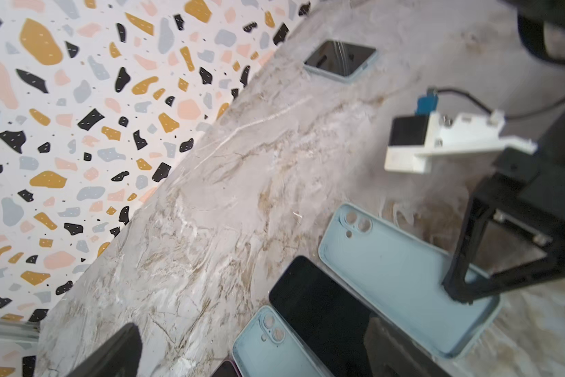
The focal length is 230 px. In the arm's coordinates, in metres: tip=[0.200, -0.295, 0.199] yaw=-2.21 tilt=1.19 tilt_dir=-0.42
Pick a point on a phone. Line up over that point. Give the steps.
Phone: at (319, 309)
Where the gripper would land: (343, 372)
Error right in the image: about -0.012 m
Error up in the image: about 0.056 m
Image right, in the arm's axes = (cos(yaw), sin(yaw)) = (cos(-2.21), sin(-2.21)) = (-0.597, -0.803)
Image up, in the arm's axes = (-sin(yaw), cos(yaw)) = (0.803, -0.597)
Move = error right * image right + error up * image up = -0.012 * (-0.597, -0.803) + 0.056 * (0.803, -0.597) = (0.052, -0.024) m
New position = tip + move = (0.200, -0.295) + (0.052, -0.024) = (0.252, -0.319) m
Length of the move = sqrt(0.052^2 + (-0.024)^2) = 0.057 m
Lined up before the move (within 0.02 m)? 0.057 >= 0.02, so no
